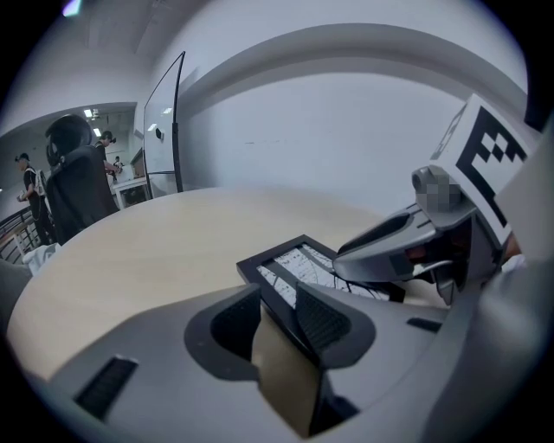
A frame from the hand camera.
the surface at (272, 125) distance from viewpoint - 589 mm
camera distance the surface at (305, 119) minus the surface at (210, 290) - 373 mm
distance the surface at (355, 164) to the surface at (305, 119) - 302 mm
